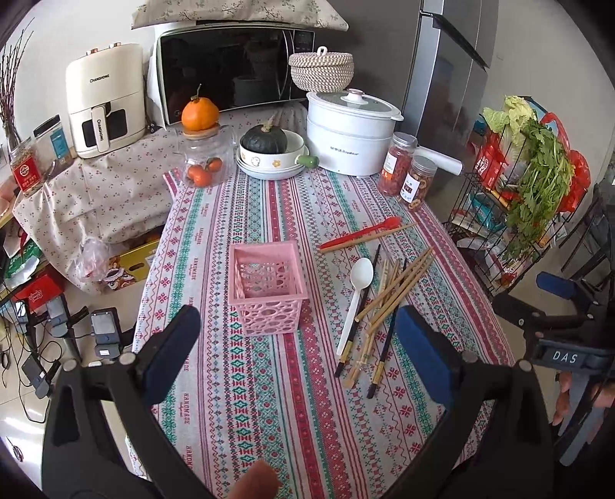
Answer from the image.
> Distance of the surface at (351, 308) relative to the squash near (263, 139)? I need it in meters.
0.379m
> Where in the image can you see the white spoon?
(356, 296)
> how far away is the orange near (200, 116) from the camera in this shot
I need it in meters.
0.401m
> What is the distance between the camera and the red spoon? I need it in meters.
0.429m
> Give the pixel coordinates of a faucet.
The camera can't see the faucet from here.
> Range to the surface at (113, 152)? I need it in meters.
0.457m
